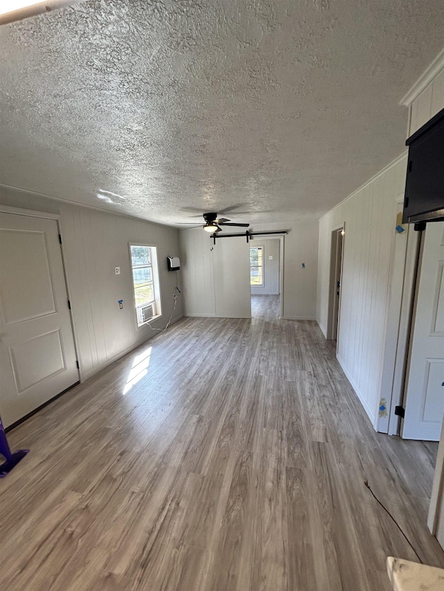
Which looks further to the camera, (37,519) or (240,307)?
(240,307)

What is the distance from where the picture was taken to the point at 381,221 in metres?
2.14

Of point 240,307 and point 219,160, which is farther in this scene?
point 240,307

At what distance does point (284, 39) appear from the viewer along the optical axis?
0.80m

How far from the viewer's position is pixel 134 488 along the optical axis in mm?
1696

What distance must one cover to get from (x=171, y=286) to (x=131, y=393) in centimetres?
329

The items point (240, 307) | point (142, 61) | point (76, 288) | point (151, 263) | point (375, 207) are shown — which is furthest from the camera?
point (240, 307)

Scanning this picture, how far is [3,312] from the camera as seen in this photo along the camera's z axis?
2.29 metres

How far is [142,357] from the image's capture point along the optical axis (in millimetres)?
3965

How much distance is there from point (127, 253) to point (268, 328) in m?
3.36

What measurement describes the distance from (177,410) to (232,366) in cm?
119

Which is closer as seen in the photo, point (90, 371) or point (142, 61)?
point (142, 61)

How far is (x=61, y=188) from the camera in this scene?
244 centimetres

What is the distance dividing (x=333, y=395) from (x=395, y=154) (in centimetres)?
247

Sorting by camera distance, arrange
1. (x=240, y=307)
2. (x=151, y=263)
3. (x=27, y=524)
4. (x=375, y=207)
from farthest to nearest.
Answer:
(x=240, y=307) > (x=151, y=263) > (x=375, y=207) > (x=27, y=524)

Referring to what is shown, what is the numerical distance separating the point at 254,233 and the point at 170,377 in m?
3.91

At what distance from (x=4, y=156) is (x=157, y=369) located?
2.90 metres

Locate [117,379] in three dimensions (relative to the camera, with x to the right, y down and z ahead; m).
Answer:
(-1.49, 1.20, 3.27)

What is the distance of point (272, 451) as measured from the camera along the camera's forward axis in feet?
6.48

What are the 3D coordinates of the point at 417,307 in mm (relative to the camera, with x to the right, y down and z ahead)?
(1553, 99, 1823)

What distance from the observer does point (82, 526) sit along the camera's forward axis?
1456 mm

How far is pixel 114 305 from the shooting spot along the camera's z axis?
151 inches

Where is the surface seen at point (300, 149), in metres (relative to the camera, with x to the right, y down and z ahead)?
(0.56, -1.06, 1.66)
